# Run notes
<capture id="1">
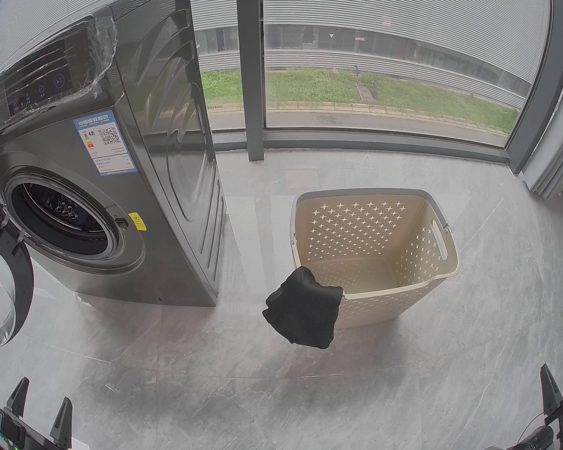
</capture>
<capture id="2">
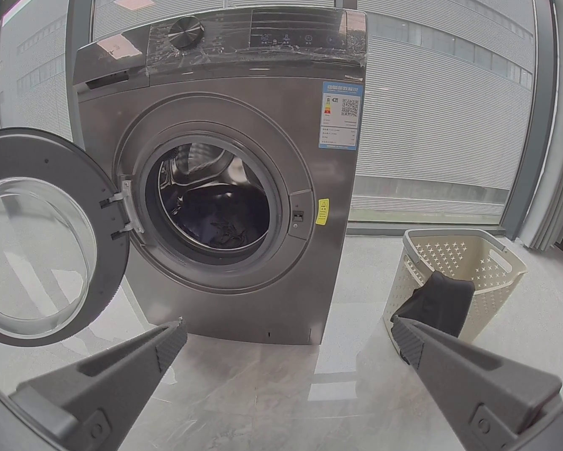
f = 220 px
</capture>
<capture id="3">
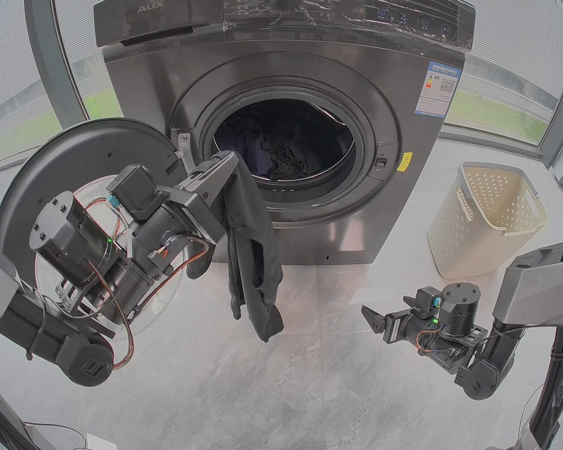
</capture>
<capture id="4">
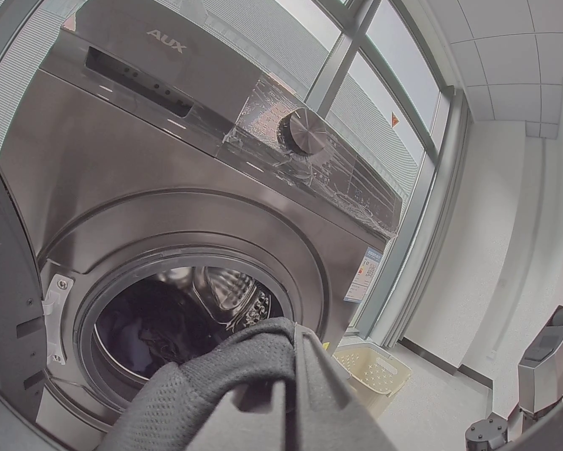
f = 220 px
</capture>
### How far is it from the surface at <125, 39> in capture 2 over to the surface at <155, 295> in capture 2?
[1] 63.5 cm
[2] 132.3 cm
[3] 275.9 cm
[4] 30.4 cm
1

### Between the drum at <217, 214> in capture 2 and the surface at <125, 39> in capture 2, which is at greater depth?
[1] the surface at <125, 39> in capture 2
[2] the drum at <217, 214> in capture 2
2

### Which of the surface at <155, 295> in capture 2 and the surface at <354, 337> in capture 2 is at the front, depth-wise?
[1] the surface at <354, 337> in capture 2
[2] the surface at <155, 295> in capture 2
2

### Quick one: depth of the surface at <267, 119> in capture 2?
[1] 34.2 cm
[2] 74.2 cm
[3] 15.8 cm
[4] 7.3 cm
1

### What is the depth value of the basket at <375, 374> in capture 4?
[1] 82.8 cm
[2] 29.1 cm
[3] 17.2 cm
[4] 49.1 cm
1

